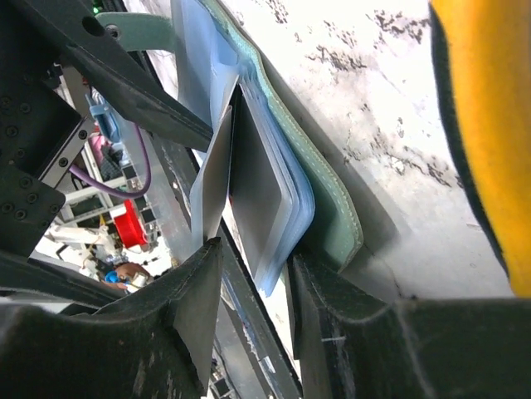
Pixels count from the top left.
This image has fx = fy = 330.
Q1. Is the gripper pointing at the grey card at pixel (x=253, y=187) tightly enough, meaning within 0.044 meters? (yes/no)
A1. Yes.

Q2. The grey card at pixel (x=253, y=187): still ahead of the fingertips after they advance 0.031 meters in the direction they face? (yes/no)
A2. No.

